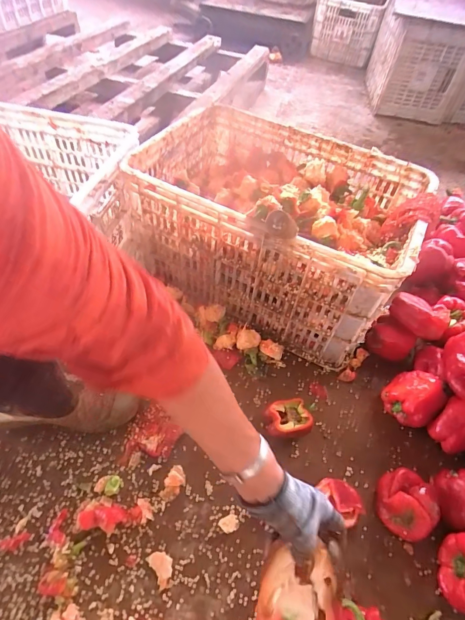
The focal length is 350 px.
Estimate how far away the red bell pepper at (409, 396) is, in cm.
65.1
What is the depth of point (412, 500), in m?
0.519
